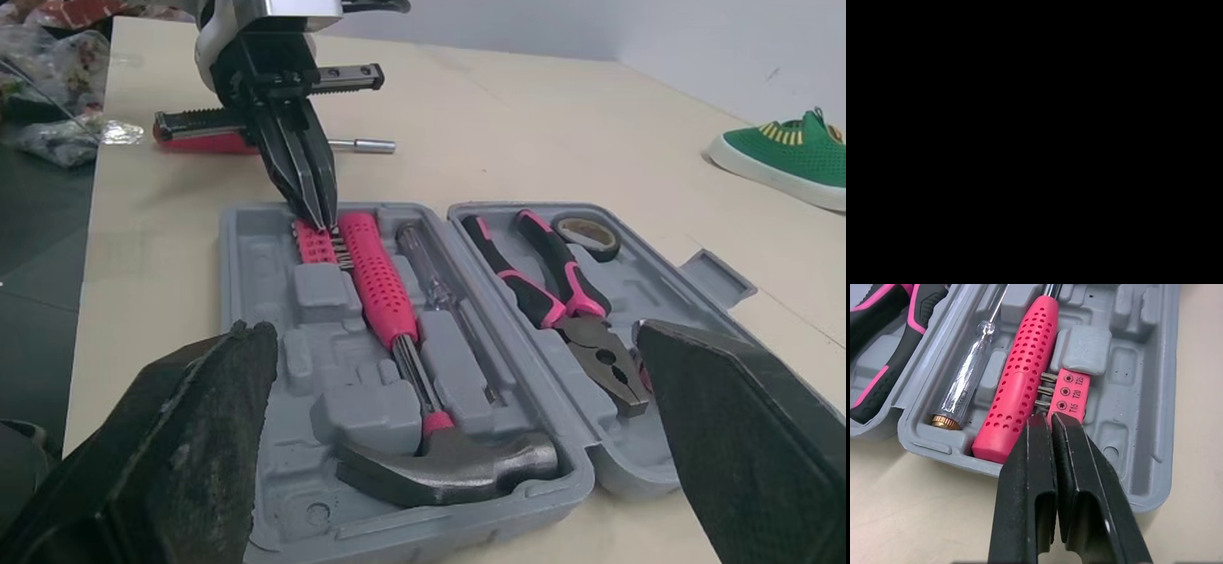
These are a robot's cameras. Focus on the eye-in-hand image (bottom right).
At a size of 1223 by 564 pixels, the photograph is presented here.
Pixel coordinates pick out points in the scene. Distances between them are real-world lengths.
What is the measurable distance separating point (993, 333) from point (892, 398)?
6.3cm

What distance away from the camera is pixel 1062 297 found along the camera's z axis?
0.140 metres

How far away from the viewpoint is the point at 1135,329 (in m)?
0.128

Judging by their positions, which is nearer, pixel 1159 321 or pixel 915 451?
pixel 915 451

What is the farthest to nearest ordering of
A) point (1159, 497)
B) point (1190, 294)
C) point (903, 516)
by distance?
1. point (1190, 294)
2. point (903, 516)
3. point (1159, 497)

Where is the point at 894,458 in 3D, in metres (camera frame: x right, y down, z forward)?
(-0.072, 0.018, 0.115)

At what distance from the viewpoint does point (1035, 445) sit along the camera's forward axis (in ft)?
0.239

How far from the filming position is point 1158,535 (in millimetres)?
95

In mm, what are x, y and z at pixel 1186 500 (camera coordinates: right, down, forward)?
(66, 34, 99)

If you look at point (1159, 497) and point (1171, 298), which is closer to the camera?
point (1159, 497)

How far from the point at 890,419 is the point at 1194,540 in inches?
5.74

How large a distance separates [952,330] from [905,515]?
0.320ft

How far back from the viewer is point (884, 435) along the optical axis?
0.114 meters

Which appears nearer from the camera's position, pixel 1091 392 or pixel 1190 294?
pixel 1091 392

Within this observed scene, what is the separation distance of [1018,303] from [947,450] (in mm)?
94

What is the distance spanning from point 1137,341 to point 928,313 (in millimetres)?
125

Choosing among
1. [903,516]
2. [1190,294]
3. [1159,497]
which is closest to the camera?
[1159,497]

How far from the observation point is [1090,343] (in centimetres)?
11.5

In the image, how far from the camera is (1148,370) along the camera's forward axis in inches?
4.58

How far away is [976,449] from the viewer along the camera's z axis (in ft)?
0.317

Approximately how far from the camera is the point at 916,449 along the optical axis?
9.8 cm

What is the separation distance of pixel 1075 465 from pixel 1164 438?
0.172 ft

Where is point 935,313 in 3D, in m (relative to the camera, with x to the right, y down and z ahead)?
(-0.060, -0.065, 0.134)
